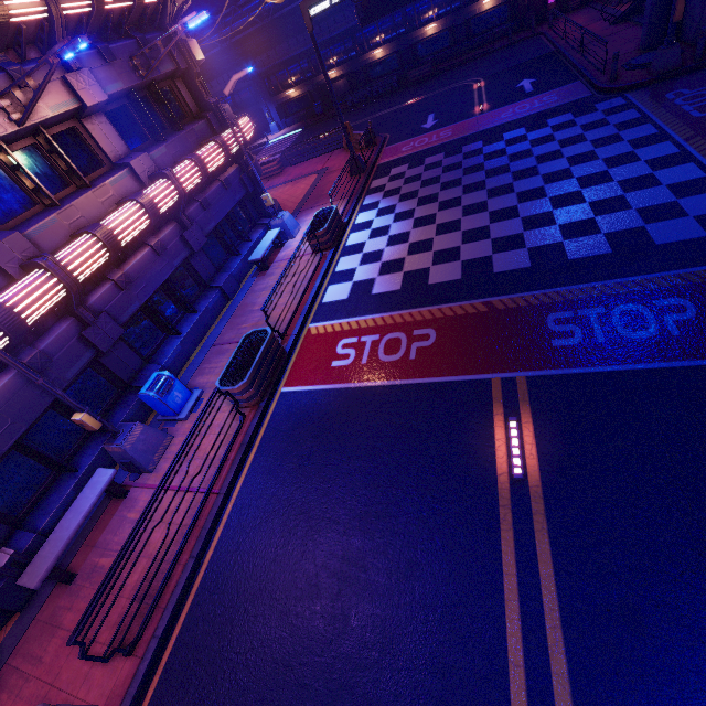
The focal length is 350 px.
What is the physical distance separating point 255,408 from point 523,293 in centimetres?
748

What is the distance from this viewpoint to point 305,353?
10453 millimetres

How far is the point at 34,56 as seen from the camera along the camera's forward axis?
8.98m

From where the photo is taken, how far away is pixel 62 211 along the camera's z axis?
9.09 metres

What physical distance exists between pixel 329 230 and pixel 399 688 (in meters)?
13.4

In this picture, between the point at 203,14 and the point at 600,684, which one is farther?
the point at 203,14

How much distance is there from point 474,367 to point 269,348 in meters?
5.45

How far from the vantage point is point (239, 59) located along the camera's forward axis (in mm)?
37969

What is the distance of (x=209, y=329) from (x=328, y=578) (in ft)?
32.7

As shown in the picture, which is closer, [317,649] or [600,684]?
[600,684]

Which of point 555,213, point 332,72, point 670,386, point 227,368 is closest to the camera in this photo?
point 670,386

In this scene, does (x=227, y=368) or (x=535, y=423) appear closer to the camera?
(x=535, y=423)

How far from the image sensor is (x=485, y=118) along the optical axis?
18969 mm

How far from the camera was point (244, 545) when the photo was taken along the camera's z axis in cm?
692

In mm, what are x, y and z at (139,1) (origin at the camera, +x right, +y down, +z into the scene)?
(-6600, -10863, 10914)

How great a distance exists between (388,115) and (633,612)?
31833 millimetres

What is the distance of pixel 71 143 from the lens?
1010 centimetres

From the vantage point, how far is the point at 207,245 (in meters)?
14.5

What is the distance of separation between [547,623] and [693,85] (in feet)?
62.4

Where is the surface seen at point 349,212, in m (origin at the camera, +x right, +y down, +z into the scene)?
(-0.18, -6.48, 16.27)

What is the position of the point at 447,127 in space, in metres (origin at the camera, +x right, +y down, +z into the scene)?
(5.42, -12.97, 20.30)

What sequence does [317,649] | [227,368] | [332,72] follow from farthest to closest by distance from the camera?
[332,72] → [227,368] → [317,649]

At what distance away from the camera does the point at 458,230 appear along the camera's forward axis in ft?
39.9
